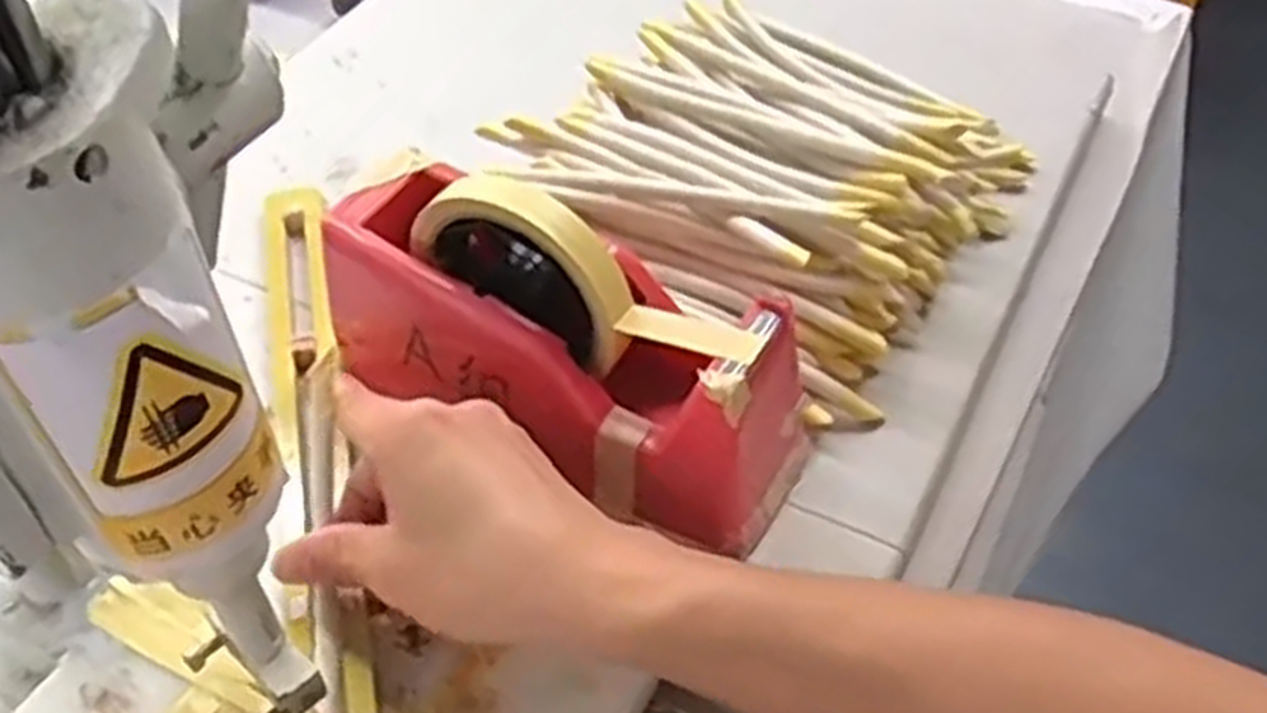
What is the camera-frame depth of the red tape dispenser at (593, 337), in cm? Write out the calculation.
Edge pixels: (323, 234), (808, 457)
Real span across the view ≈ 21.6 cm
Span in the image = √((808 − 323)² + (457 − 234)²) = 534 px
Focal length ≈ 1170 px
Depth = focal length × real span ÷ span in the image = 1170 × 21.6 ÷ 534 = 47.3 cm
